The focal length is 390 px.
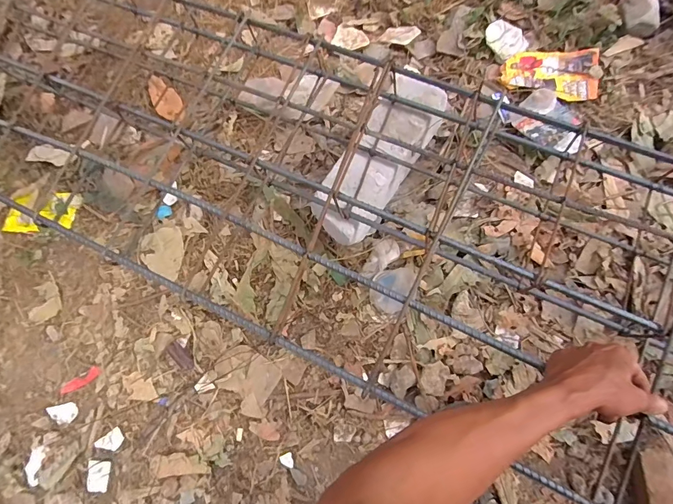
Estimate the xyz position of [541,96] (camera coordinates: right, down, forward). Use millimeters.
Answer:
(389, -295, 712)

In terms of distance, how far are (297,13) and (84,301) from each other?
0.747m

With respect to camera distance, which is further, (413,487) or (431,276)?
(431,276)

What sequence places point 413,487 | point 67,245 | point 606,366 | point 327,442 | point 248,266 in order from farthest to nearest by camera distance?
point 67,245, point 248,266, point 327,442, point 606,366, point 413,487

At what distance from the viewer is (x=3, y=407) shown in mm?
764

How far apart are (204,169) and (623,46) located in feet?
2.816

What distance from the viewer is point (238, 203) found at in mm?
791

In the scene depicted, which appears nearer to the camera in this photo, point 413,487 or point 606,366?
point 413,487

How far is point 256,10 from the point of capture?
34.40 inches

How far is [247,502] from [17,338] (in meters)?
0.558

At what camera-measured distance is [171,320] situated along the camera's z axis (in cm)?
74.8

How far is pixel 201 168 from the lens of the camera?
2.738 ft

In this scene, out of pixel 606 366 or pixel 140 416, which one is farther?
pixel 140 416

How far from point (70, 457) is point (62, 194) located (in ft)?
1.691

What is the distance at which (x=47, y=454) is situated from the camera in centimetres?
71.5

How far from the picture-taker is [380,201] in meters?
0.665

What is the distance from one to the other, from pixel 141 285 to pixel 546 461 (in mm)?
784

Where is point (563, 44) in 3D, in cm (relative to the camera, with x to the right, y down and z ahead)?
(44.9, -41.1, 74.1)

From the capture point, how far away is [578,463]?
0.578m

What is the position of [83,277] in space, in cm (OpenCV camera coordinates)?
(-50.7, 5.2, 80.8)

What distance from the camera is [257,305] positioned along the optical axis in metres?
0.732

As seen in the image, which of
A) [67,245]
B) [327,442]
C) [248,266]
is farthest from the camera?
[67,245]

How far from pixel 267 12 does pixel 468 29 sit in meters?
0.440
